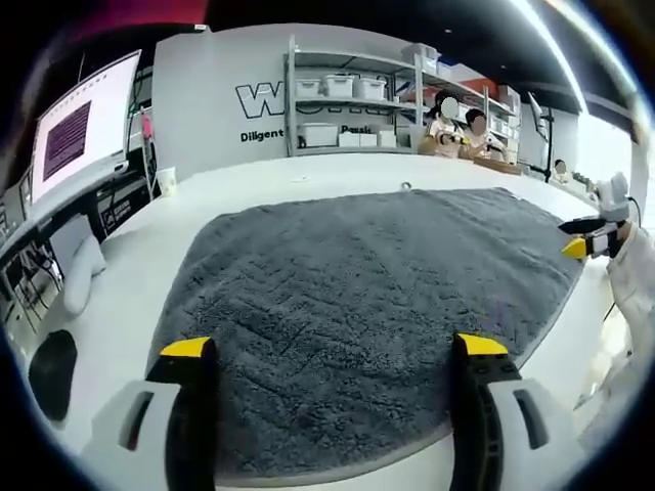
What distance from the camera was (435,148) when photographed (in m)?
1.422

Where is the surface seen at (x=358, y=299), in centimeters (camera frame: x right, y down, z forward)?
(1.8, 3.7, 14.4)

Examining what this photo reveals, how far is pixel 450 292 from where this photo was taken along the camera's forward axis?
144mm

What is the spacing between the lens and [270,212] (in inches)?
11.39

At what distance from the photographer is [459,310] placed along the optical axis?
12.7cm

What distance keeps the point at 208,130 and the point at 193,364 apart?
2.804 metres

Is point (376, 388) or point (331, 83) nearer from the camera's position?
point (376, 388)

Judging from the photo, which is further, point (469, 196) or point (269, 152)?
point (269, 152)

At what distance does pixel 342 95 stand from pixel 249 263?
7.436 ft

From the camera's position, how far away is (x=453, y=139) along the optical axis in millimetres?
1322

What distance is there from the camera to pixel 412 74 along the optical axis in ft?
6.893

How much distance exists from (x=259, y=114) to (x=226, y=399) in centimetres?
280.2

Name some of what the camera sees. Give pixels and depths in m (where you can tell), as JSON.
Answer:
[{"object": "grey towel", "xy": [368, 307], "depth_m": 0.137}, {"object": "white table", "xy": [297, 174]}]

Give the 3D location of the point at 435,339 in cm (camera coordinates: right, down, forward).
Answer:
(6.2, 5.6, 11.0)

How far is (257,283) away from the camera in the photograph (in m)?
0.158

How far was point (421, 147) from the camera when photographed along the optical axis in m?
1.579

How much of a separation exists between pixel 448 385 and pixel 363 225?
0.193 meters

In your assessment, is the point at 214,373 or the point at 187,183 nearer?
the point at 214,373
